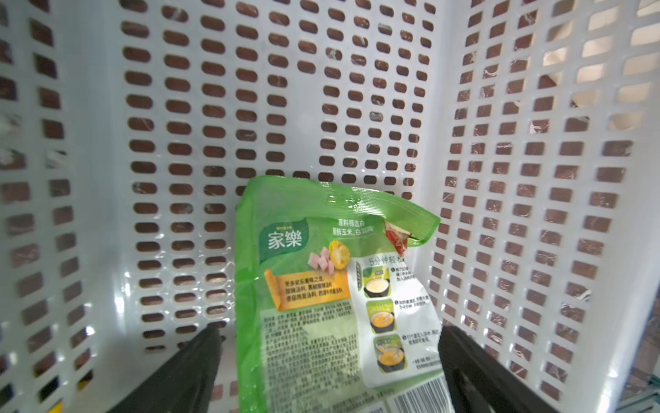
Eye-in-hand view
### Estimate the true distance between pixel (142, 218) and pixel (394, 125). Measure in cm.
about 15.3 cm

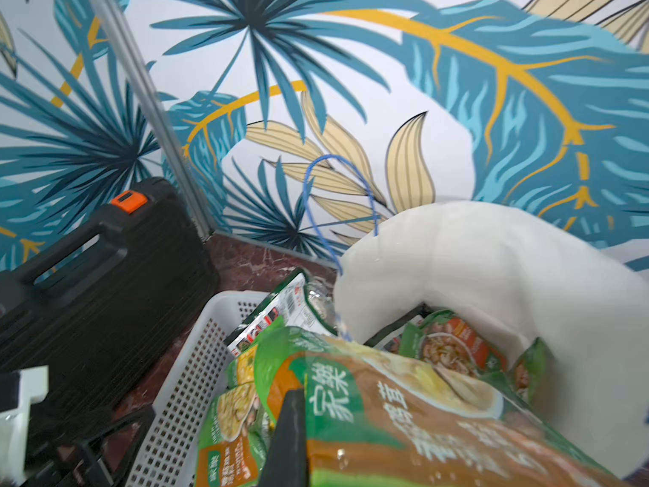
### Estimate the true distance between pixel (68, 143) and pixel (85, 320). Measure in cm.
about 32.5 cm

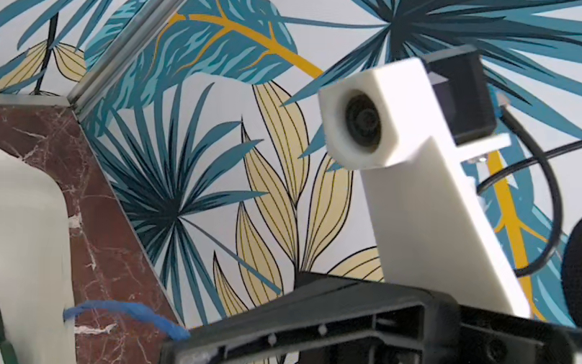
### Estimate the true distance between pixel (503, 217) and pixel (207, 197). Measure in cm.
about 37.5 cm

